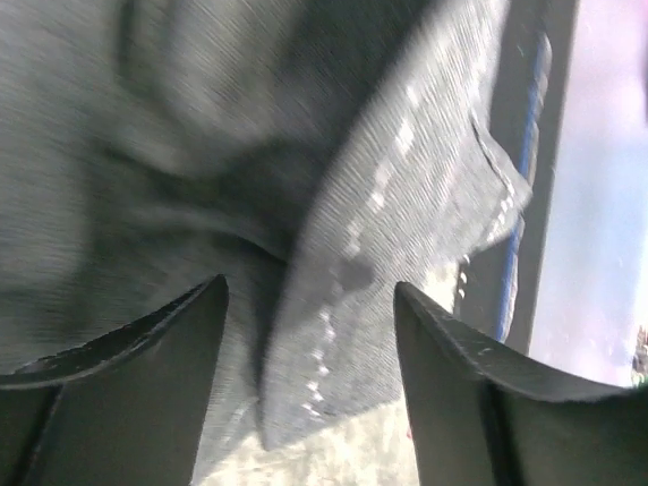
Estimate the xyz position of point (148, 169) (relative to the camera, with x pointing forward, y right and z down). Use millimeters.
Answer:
(157, -62, -26)

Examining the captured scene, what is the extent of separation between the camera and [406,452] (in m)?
0.295

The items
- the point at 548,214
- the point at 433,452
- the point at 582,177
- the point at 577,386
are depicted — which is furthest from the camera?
the point at 582,177

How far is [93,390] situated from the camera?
69 mm

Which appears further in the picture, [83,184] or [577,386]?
[83,184]

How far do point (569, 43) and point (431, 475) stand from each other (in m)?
0.371

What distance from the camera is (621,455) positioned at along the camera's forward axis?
0.134 ft

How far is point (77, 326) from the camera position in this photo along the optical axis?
0.489 feet

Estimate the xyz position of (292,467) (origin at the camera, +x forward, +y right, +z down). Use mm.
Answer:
(228, -16, 115)

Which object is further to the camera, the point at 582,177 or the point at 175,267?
the point at 582,177

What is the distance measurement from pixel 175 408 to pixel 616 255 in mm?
574

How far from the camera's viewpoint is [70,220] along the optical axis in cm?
14.4

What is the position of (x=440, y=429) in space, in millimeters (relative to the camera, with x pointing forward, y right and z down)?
(93, 24, 39)

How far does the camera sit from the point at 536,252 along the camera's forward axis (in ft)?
1.217

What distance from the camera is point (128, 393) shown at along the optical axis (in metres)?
0.081

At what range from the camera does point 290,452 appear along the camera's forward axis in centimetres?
22.4

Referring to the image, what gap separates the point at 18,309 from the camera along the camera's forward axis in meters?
0.138

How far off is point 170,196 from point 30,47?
6.1 centimetres

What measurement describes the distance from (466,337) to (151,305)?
0.116m

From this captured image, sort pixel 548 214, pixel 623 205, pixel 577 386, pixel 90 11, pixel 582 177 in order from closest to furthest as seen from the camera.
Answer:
pixel 577 386 < pixel 90 11 < pixel 548 214 < pixel 582 177 < pixel 623 205

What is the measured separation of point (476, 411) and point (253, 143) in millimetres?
128

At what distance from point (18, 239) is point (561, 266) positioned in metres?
0.422
